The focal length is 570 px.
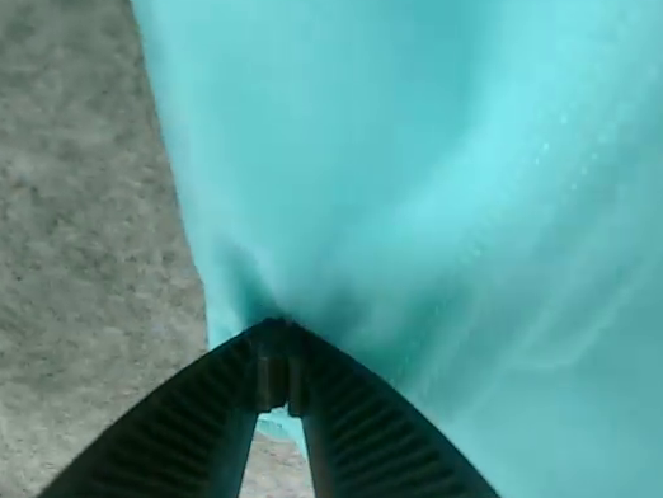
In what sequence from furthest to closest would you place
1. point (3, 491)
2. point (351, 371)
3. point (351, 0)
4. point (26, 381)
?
point (3, 491) > point (26, 381) > point (351, 371) > point (351, 0)

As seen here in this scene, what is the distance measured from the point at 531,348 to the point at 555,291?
0.054 ft

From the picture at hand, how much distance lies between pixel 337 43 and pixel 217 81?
0.068ft

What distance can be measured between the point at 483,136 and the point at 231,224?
0.05 metres

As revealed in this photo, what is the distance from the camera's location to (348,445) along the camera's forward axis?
95 mm

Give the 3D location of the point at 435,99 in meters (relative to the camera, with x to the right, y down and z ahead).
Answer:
(0.017, -0.024, 0.092)

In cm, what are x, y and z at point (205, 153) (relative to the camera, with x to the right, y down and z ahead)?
(-2.3, -1.7, 10.2)

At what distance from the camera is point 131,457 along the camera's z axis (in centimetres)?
8.7

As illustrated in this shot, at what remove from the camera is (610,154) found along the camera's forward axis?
0.10 m

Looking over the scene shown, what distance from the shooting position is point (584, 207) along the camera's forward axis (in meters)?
0.10

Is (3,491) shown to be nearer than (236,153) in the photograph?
No

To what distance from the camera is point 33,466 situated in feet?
0.63

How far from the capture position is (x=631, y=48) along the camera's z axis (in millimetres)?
88

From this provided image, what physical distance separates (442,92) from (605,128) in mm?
27

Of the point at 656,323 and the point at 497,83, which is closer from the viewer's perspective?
the point at 497,83

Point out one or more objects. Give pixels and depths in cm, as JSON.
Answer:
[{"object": "teal shirt", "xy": [478, 131], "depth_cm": 9.5}, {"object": "bench", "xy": [22, 195], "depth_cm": 11.7}]

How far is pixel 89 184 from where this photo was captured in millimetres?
113

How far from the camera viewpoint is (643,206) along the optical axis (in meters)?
0.10
